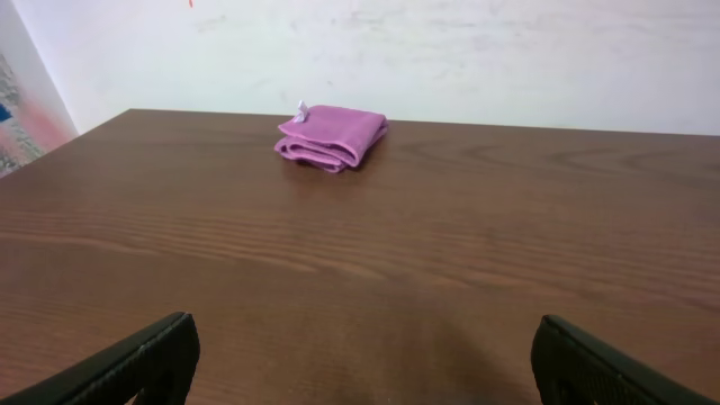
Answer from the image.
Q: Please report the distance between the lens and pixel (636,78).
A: about 53.7 centimetres
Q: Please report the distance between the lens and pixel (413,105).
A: about 62.2 centimetres
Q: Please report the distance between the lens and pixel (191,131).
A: about 59.3 centimetres
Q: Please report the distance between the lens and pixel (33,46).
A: about 69.4 centimetres
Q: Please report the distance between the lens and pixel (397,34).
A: about 56.5 centimetres
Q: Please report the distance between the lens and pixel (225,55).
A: about 63.7 centimetres
